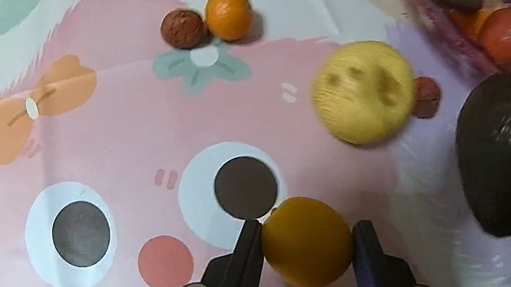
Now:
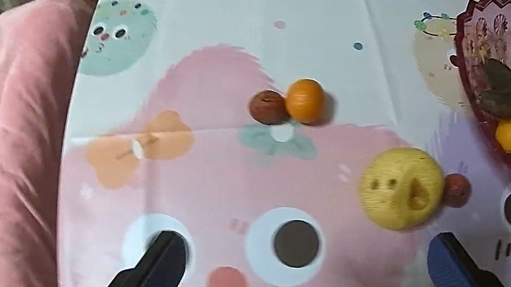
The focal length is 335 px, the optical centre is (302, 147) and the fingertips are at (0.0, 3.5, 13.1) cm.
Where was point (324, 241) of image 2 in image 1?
[279, 177]
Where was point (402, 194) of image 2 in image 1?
[370, 88]
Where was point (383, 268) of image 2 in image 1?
[360, 200]
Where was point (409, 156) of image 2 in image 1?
[369, 46]
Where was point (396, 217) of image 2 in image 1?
[370, 117]
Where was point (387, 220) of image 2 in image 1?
[358, 123]
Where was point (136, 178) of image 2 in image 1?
[32, 143]
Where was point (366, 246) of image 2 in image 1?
[332, 175]
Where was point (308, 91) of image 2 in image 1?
out of view
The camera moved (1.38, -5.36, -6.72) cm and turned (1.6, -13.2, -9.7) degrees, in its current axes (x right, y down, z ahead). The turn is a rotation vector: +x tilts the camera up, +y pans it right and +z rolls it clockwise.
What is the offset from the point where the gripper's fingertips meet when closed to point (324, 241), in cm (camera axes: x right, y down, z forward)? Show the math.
In image 1: (279, 177)
Lens distortion: small
With the camera's turn undone = (279, 177) rotated by (-1.6, 13.2, 9.7) degrees = (351, 189)
Shift in y = 189 - 241 = -52 px
Pixels from centre = 189 - 147 = 42 px
Depth = (focal length × move down - pixels from centre × move ahead) / shift = (335 × (-5.36) - 42 × (-6.72)) / (-52) = (-1795.6 - (-282.24)) / (-52) = -1513.36 / (-52) = 29.1 cm
Right of the camera ≈ 1.9 cm
Down from the camera ≈ 8.5 cm
Offset = (right, down, depth) - fingertips = (1.9, 8.5, 29.1) - (0.0, 3.5, 13.1) = (1.9, 5.0, 16.0) cm
Between the fingers? no
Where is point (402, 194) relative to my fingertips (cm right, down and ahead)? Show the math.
In image 1: (370, 88)
Lens distortion: small
With the camera's turn undone = (370, 88) rotated by (-1.6, 13.2, 9.7) degrees = (464, 113)
Shift in y = 113 - 194 = -81 px
Pixels from centre = 113 - 147 = -34 px
Depth = (focal length × move down - pixels from centre × move ahead) / shift = (335 × (-5.36) - (-34) × (-6.72)) / (-81) = (-1795.6 - 228.48) / (-81) = -2024.08 / (-81) = 25.0 cm
Right of the camera ≈ 7.8 cm
Down from the camera ≈ 3.7 cm
Offset = (right, down, depth) - fingertips = (7.8, 3.7, 25.0) - (0.0, 3.5, 13.1) = (7.8, 0.2, 11.9) cm
Between the fingers? no
